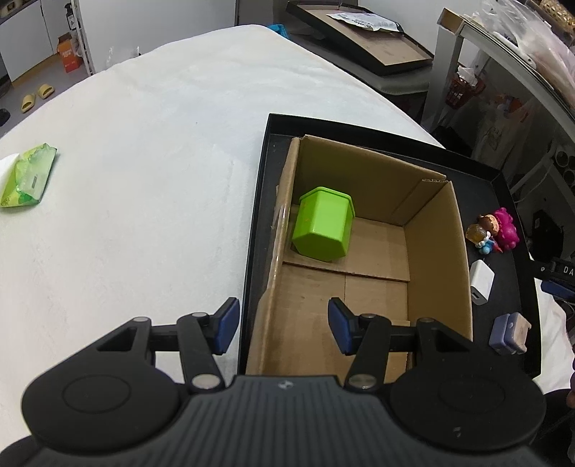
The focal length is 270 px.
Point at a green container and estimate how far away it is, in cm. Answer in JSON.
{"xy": [326, 213], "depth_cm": 22.7}
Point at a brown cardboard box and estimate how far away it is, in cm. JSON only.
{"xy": [404, 269], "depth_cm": 26.5}
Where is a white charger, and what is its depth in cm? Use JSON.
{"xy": [482, 276], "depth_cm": 26.7}
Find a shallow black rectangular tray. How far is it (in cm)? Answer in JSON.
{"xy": [482, 190], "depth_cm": 35.7}
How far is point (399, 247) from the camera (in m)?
0.277
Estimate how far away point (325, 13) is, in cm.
58.9
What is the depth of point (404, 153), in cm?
35.0
